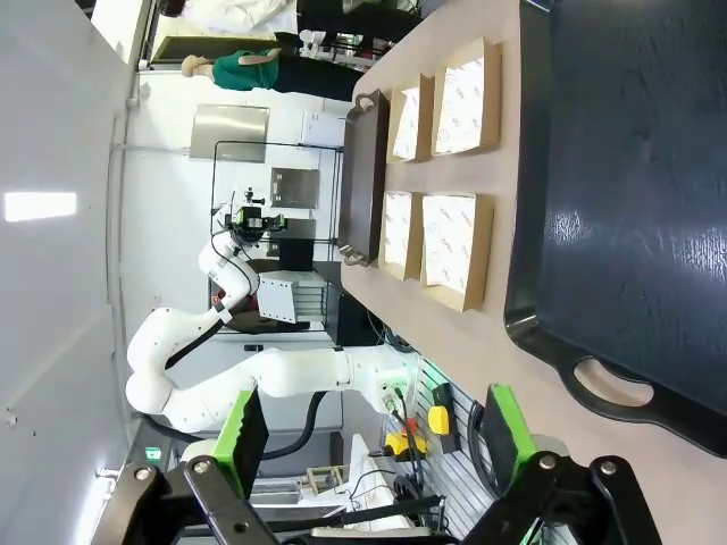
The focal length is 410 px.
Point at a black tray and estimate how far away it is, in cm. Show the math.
Position in the image: (354, 192)
Endpoints: (357, 263), (369, 94)
Apparent size = sqrt((369 - 357)**2 + (263 - 94)**2) = 169 px
Actual size ~ 40.9 cm
Distance from the camera = focal length * actual size / apparent size = 410 * 40.9 / 169 = 99.2 cm
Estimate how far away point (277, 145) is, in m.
4.181
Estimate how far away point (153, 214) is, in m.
3.932
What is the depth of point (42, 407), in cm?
219.2
